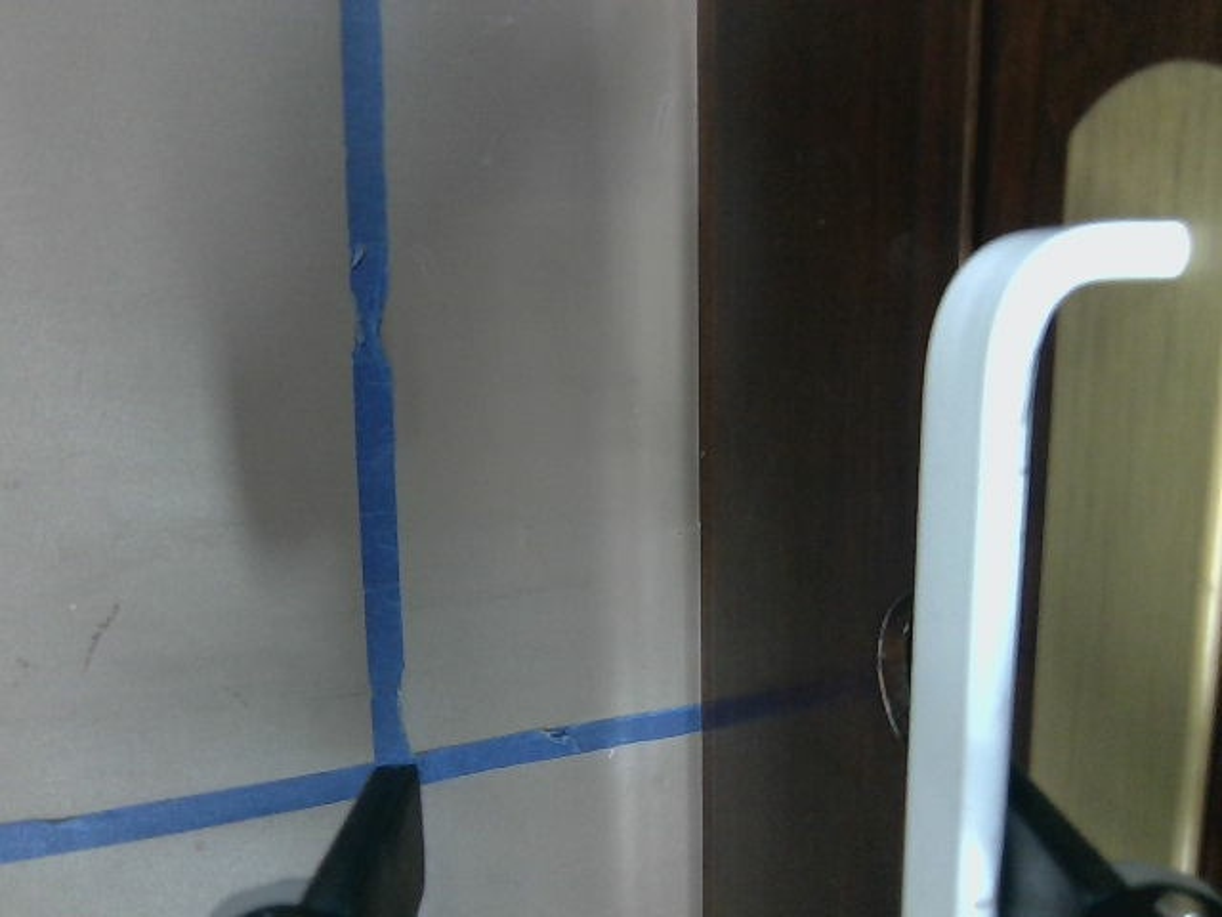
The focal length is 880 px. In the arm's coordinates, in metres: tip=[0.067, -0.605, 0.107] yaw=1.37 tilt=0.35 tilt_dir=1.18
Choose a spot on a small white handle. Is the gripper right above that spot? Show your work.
Small white handle: at (974, 575)
Spot straight below the gripper: (531, 596)
Gap right in the image ≈ 0.033 m
Gap up in the image ≈ 0.043 m
Image right, in the arm's axes = (cos(yaw), sin(yaw)) = (cos(1.37), sin(1.37)) = (0.199, 0.980)
Image up, in the arm's axes = (-sin(yaw), cos(yaw)) = (-0.980, 0.199)
Move = gap right · image right + gap up · image up = 0.033 · (0.199, 0.980) + 0.043 · (-0.980, 0.199) = (-0.036, 0.041) m
New position = tip + move = (0.067, -0.605) + (-0.036, 0.041) = (0.031, -0.564) m
Length of the move = √((-0.036)² + 0.041²) = 0.055 m
Lined up (within 0.02 m)? 0.055 ≥ 0.02, so no
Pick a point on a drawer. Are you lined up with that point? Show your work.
Drawer: at (831, 381)
Spot straight below the gripper: (531, 596)
Gap right in the image ≈ 0.052 m
Gap up in the image ≈ 0.068 m
Image right, in the arm's axes = (cos(yaw), sin(yaw)) = (cos(1.37), sin(1.37)) = (0.199, 0.980)
Image up, in the arm's axes = (-sin(yaw), cos(yaw)) = (-0.980, 0.199)
Move = gap right · image right + gap up · image up = 0.052 · (0.199, 0.980) + 0.068 · (-0.980, 0.199) = (-0.056, 0.064) m
New position = tip + move = (0.067, -0.605) + (-0.056, 0.064) = (0.011, -0.541) m
Length of the move = √((-0.056)² + 0.064²) = 0.085 m
Lined up (within 0.02 m)? 0.085 ≥ 0.02, so no
